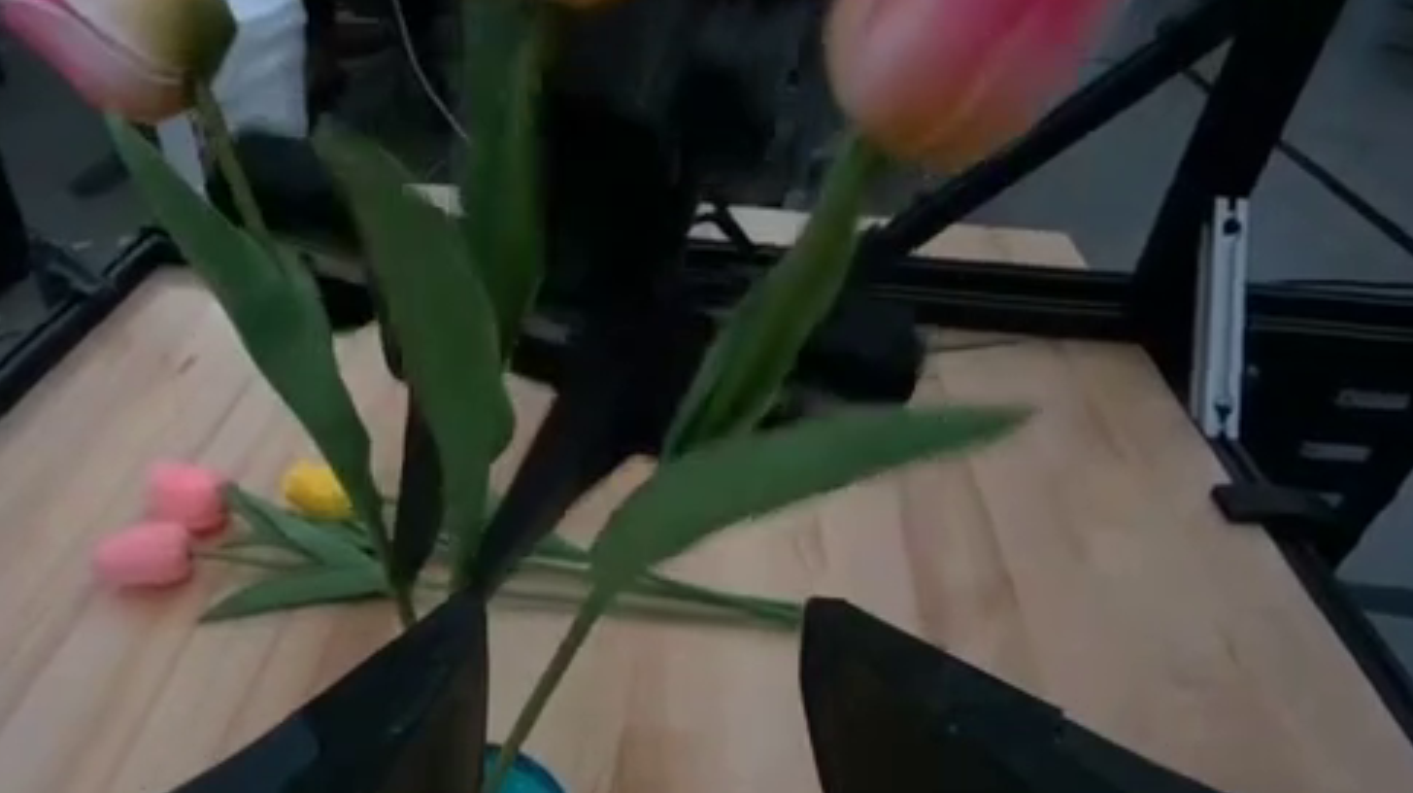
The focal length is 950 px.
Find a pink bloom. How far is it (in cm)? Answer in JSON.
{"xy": [141, 558], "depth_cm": 44.4}
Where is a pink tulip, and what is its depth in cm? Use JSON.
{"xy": [115, 13], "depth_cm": 20.0}
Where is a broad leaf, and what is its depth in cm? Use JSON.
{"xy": [735, 476], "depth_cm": 16.5}
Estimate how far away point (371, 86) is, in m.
3.303
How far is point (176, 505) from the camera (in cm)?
46.9
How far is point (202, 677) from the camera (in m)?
0.415
